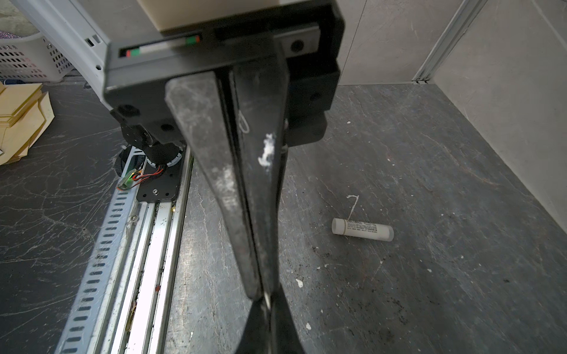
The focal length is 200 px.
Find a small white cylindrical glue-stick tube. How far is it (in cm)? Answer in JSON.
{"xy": [375, 231], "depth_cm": 33.2}
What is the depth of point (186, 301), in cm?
29.0
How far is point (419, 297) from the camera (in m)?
0.304
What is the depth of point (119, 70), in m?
0.081
